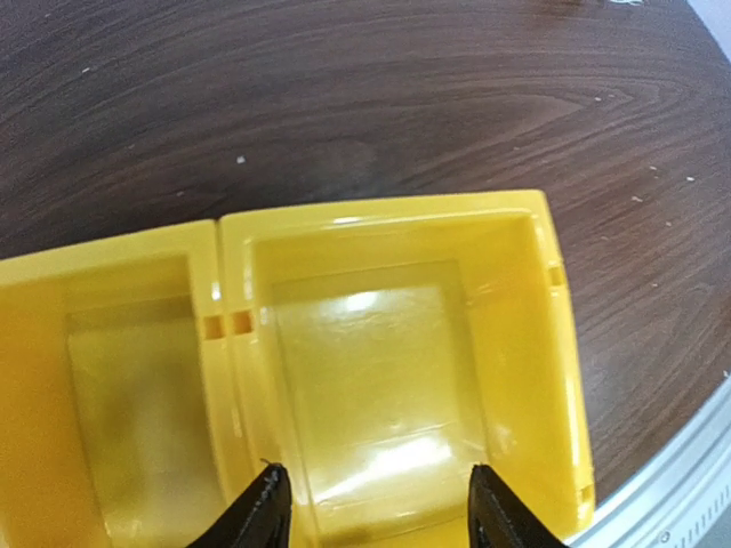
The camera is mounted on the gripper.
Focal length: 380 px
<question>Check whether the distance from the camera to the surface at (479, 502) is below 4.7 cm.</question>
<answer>Nope.</answer>
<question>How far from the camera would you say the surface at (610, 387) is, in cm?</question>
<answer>21.6 cm.</answer>
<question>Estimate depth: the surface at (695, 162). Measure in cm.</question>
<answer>27.8 cm.</answer>
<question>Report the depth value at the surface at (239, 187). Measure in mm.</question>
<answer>195 mm.</answer>
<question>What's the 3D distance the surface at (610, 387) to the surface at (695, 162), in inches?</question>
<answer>10.1 in.</answer>
